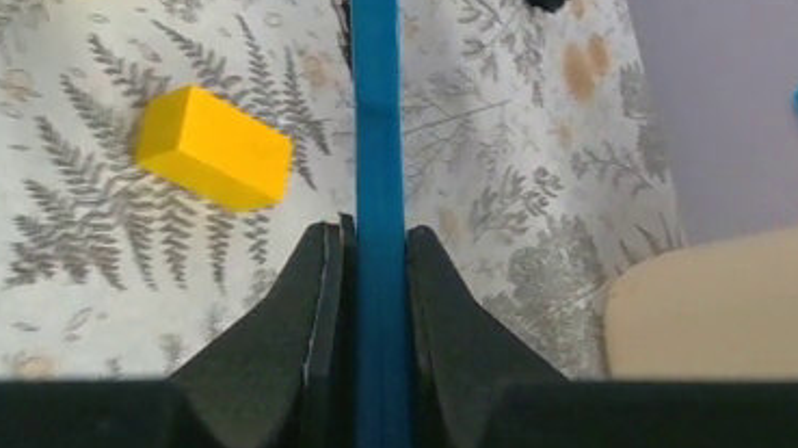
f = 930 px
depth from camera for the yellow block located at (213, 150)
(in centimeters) 31.8 centimeters
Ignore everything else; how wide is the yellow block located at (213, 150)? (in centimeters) 3.2 centimeters
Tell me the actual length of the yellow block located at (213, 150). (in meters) 0.055 meters
